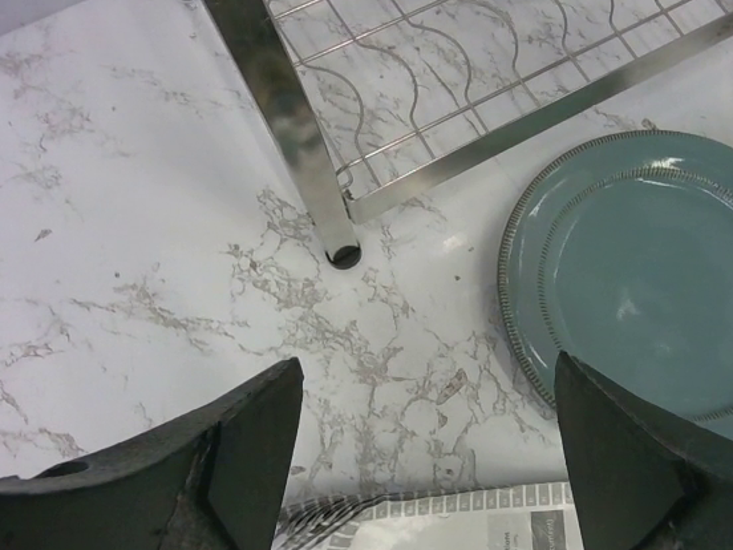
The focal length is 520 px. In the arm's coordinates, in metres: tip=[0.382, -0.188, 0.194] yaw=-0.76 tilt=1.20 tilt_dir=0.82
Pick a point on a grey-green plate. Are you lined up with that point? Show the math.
Grey-green plate: at (661, 261)
Spot straight below the gripper: (432, 429)
Offset right in the picture ≈ 0.155 m
Offset up in the picture ≈ 0.110 m
Picture right, in the arm's axes = (cos(yaw), sin(yaw)) = (cos(-0.76), sin(-0.76)) = (0.725, -0.689)
Picture up, in the arm's axes = (-sin(yaw), cos(yaw)) = (0.689, 0.725)
Move = offset right * picture right + offset up * picture up = 0.155 * (0.725, -0.689) + 0.110 * (0.689, 0.725) = (0.188, -0.027) m
Target = tip + move = (0.382, -0.188) + (0.188, -0.027) = (0.570, -0.215) m
Distance to move = sqrt(0.188^2 + (-0.027)^2) = 0.190 m
Lined up (within 0.02 m)? 0.190 >= 0.02, so no
